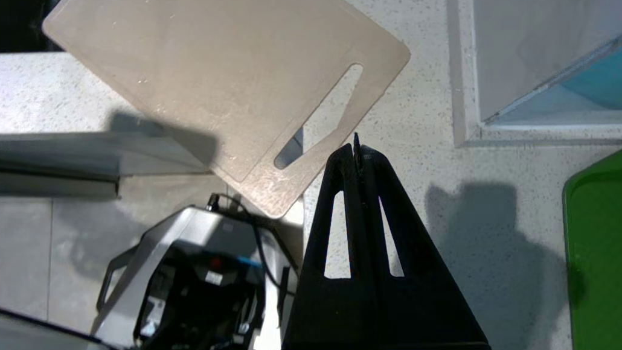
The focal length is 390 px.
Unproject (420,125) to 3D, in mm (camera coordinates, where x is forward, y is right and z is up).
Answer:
(436, 124, 56)

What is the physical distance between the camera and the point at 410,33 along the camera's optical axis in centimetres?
44.6

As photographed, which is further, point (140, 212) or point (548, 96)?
point (140, 212)

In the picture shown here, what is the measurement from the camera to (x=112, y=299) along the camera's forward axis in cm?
123.1

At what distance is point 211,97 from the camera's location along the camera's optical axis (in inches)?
17.75

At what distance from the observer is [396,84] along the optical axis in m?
0.44

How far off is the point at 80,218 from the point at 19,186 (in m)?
0.51

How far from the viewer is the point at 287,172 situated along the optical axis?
17.24 inches

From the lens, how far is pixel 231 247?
1170 mm

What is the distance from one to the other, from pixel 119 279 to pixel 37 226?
506 mm

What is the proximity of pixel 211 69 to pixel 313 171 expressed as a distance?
16.9 cm

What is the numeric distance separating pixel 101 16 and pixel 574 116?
52.4cm

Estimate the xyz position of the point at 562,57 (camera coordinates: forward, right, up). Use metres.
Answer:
(0.238, 0.159, 0.075)

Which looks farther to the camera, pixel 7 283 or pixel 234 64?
pixel 7 283

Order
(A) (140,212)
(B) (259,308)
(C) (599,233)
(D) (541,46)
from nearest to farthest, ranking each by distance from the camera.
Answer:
(D) (541,46), (C) (599,233), (B) (259,308), (A) (140,212)

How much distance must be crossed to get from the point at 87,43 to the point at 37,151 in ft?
1.08

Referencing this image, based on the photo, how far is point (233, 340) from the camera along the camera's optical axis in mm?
1236

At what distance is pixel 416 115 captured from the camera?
43.7cm

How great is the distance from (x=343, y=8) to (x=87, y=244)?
4.505ft

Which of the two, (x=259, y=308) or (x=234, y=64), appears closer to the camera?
(x=234, y=64)

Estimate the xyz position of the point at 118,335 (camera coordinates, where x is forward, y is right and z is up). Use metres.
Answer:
(1.203, -0.591, -0.493)

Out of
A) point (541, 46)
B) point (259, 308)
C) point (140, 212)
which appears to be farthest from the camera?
point (140, 212)

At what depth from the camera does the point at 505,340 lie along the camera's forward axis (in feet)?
1.34
